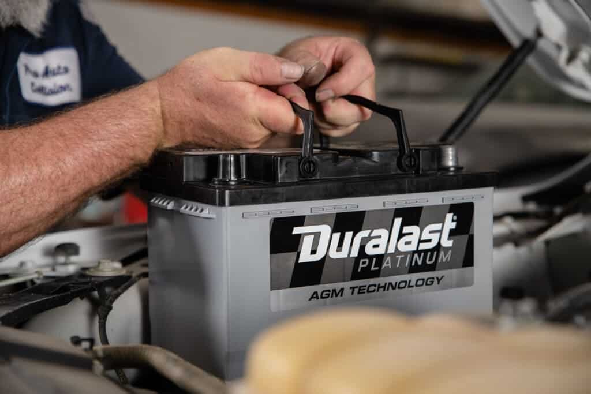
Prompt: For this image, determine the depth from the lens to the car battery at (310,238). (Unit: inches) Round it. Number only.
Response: 39

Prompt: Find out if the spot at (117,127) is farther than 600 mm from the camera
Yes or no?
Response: yes

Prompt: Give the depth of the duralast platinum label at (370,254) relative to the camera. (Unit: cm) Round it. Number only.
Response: 101

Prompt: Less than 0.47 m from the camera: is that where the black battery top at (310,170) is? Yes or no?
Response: no

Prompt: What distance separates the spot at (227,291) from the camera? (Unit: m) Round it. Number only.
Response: 0.95

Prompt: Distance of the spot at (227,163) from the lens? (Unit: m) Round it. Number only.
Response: 0.99

